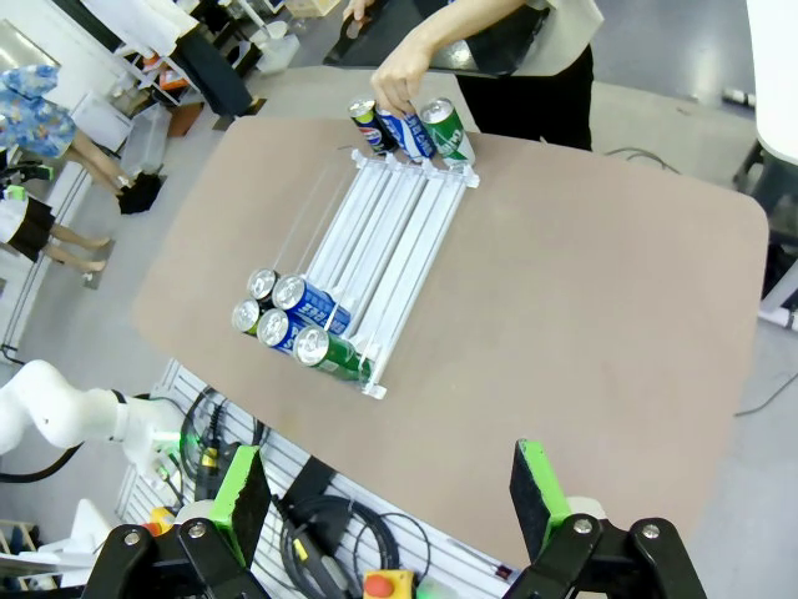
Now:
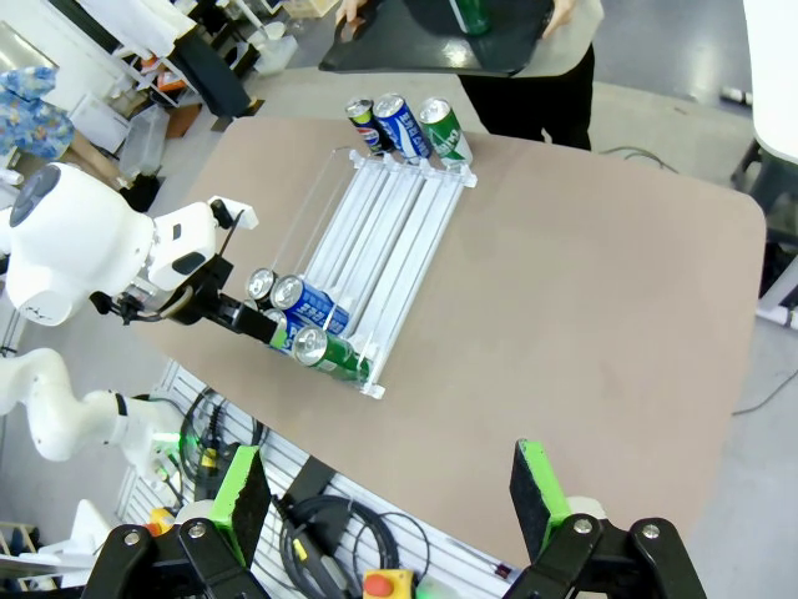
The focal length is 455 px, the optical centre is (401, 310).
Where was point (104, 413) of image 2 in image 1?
[105, 413]
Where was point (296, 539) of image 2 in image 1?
[296, 539]
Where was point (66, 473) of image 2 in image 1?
[67, 472]
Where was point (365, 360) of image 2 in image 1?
[367, 360]
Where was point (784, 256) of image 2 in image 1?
[786, 258]
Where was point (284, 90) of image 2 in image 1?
[287, 89]
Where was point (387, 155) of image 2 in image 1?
[389, 155]
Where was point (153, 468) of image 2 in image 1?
[154, 467]
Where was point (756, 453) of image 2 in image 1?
[757, 455]
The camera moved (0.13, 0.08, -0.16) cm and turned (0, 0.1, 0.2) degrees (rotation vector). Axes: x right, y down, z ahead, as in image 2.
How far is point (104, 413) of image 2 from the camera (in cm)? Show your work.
Match in image 1: (105, 413)
Lens distortion: too large to triangulate
Estimated depth ≈ 77.2 cm
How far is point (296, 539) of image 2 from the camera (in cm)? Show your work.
Match in image 1: (296, 539)
Lens distortion: too large to triangulate
Estimated depth ≈ 72.7 cm
